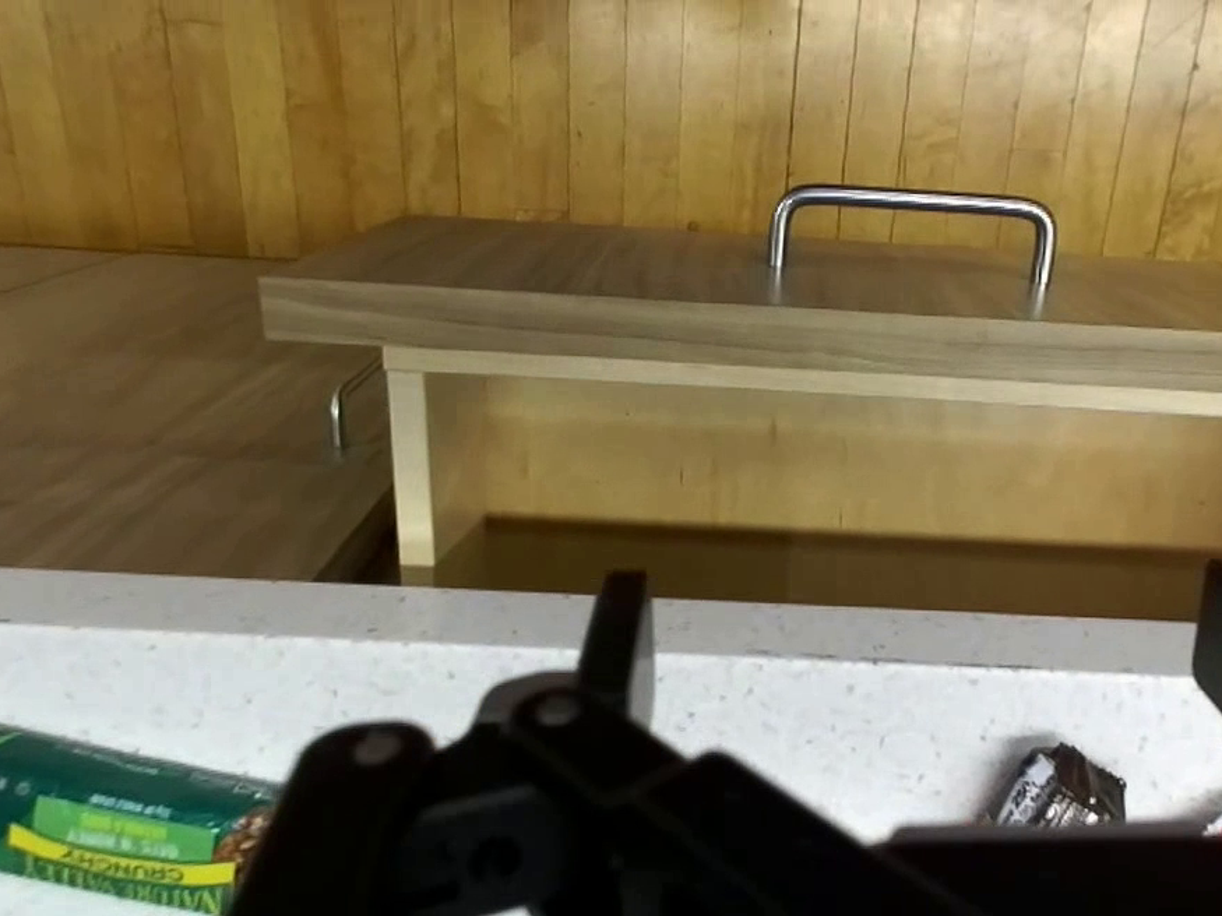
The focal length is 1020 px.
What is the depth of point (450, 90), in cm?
104.7
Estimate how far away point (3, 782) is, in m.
0.303
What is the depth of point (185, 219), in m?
1.090
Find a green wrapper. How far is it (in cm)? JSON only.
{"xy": [95, 816], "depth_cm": 30.5}
